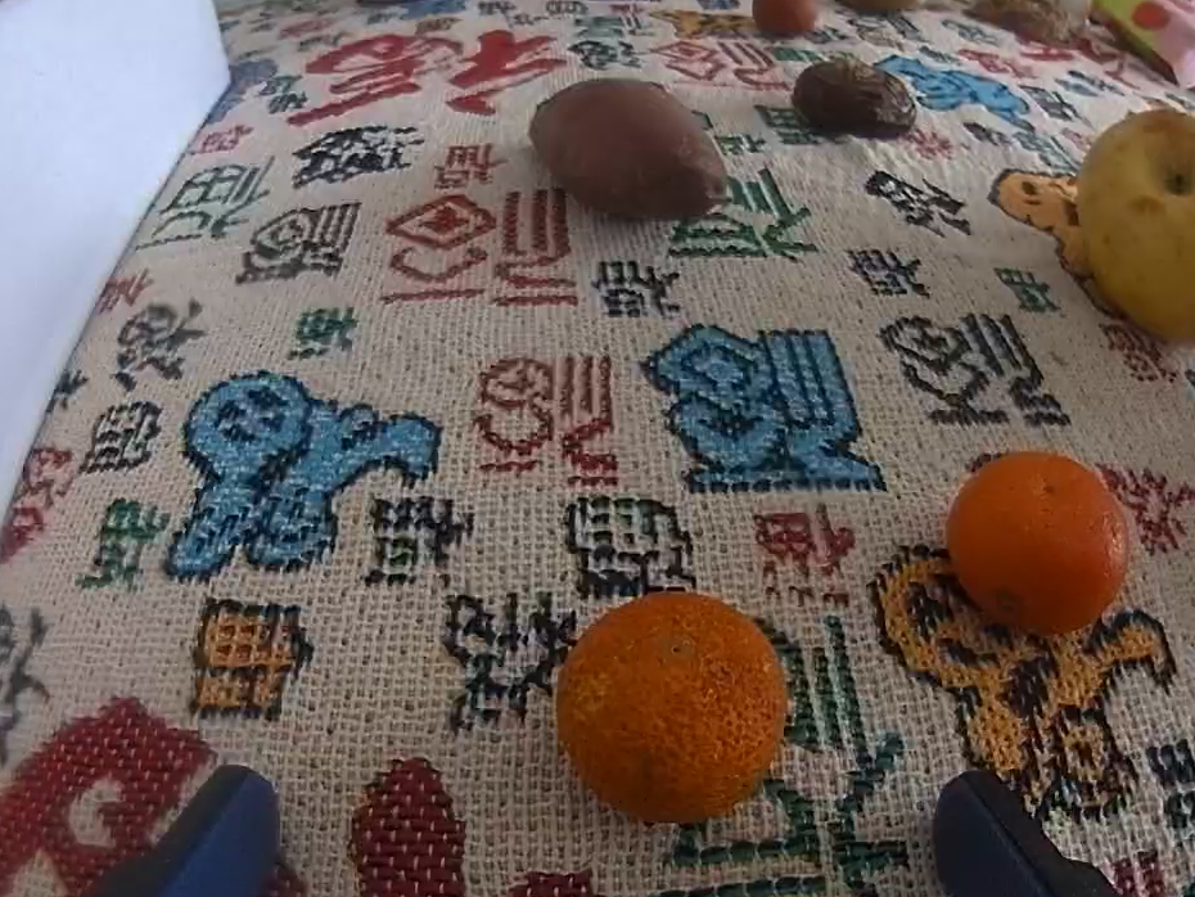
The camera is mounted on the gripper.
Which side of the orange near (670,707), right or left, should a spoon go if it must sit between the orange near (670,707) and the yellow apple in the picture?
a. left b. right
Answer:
b
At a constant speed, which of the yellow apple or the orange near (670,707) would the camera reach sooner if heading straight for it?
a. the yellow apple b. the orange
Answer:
b
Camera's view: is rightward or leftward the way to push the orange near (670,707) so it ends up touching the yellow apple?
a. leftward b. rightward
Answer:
b
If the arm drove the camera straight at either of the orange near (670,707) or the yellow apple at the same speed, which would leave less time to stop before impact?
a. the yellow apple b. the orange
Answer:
b
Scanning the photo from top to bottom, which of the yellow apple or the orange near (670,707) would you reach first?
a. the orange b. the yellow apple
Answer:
b
